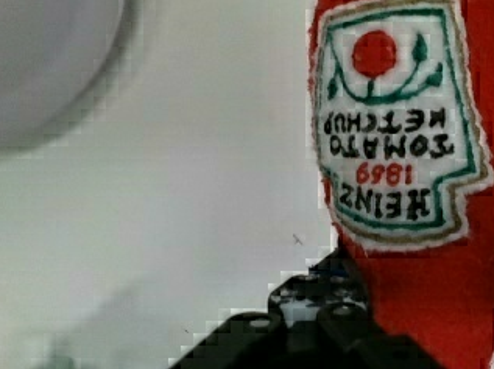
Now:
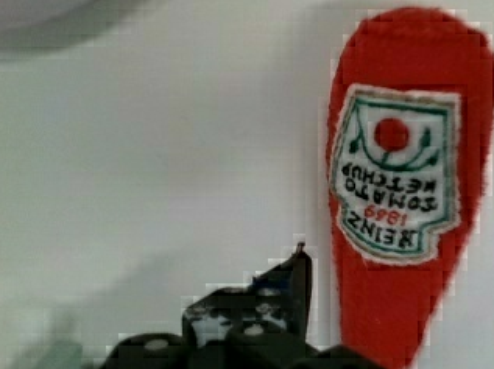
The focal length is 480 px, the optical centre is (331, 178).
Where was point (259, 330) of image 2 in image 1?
on the gripper
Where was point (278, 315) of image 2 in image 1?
on the gripper
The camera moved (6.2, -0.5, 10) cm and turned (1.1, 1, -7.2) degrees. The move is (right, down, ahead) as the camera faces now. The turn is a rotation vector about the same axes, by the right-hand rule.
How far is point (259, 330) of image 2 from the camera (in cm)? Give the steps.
Match in image 1: it moves with the camera, so can't triangulate
Estimated depth ~ 10.0 cm
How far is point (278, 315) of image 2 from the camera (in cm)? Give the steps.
Match in image 1: it moves with the camera, so can't triangulate
Estimated depth ~ 11.1 cm
